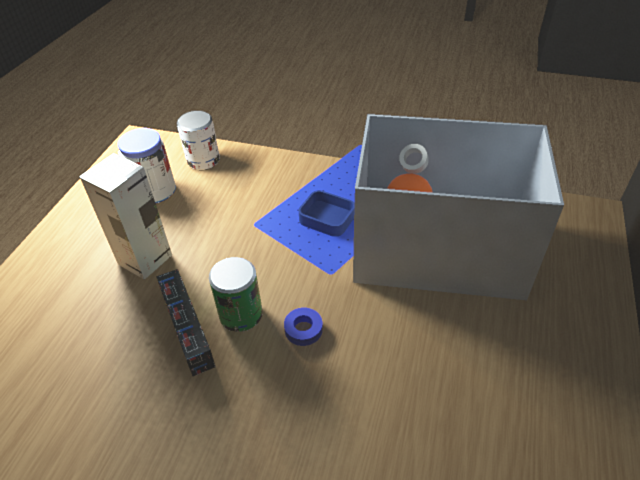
The direct distance between the box at [186, 323] and the tray at [326, 213] works out to 14.7 inches.
Looking through the camera, the box at [186, 323] is about 34.1 inches away.
The camera sees the tray at [326, 213] at a depth of 43.4 inches.
The point at [530, 473] and the point at [321, 301] differ in depth, and the closer of them is the point at [530, 473].
Compared with the point at [442, 179], the point at [555, 143] is farther from the lens by 53.1 inches.
